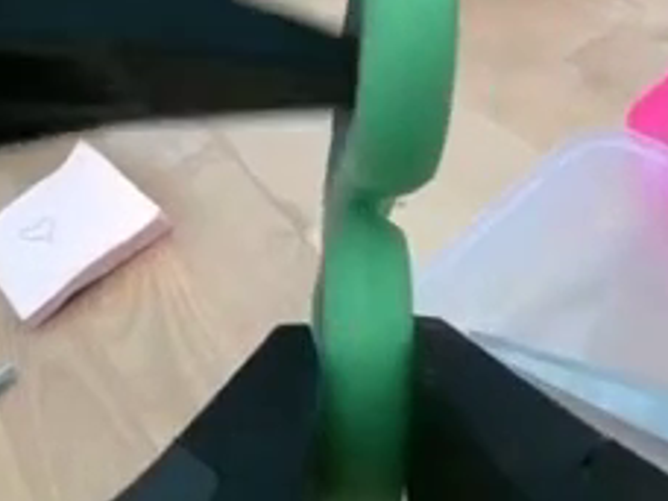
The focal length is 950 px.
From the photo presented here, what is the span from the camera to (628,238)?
33.1 centimetres

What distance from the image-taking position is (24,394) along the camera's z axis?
1.211ft

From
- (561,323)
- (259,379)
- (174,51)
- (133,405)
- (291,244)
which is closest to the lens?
(259,379)

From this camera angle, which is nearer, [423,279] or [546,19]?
[423,279]

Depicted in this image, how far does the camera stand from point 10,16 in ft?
0.362

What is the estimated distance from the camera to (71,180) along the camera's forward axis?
0.439 metres

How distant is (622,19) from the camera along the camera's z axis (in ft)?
1.397

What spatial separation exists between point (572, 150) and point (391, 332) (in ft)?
0.788

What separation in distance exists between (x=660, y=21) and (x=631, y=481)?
384 millimetres

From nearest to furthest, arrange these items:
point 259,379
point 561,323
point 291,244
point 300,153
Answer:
point 259,379 < point 561,323 < point 291,244 < point 300,153

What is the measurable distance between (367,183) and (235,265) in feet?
0.942

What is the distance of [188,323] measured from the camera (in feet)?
1.216

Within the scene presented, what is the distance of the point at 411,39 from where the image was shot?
0.310 feet

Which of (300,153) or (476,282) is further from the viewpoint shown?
(300,153)

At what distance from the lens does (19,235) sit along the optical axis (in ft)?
1.398

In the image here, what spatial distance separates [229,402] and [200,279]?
30.7 centimetres

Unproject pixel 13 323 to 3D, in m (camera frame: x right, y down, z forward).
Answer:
(-0.138, 0.031, 0.400)

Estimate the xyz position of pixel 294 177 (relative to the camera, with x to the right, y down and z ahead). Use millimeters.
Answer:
(-18, -32, 414)

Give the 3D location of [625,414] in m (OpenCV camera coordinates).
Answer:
(0.083, 0.047, 0.283)

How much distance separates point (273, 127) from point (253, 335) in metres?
0.124

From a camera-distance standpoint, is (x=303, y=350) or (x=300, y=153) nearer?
(x=303, y=350)

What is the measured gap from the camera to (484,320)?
322 millimetres
